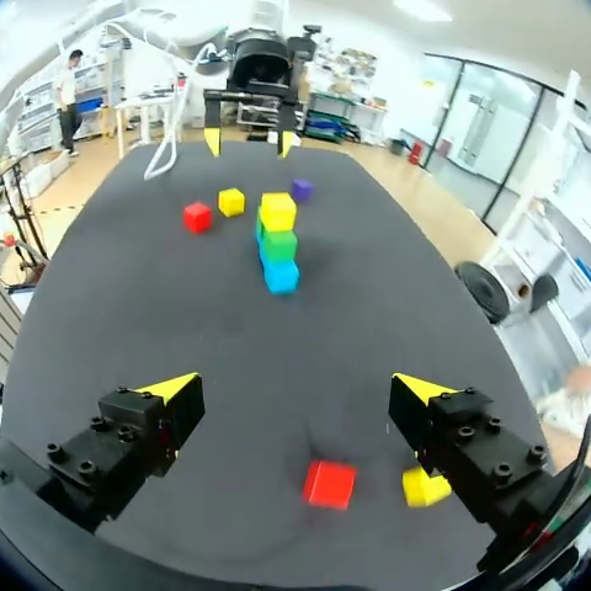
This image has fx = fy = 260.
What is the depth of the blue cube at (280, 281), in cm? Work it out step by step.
True size ≈ 3.6 cm
Edges: (280, 262), (280, 293)
Apparent size = 293 - 262 = 31 px
Distance = focal length · true size / apparent size = 260 · 3.6 / 31 = 30.2 cm
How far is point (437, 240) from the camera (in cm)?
214.8
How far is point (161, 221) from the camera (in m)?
0.351
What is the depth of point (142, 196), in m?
0.389
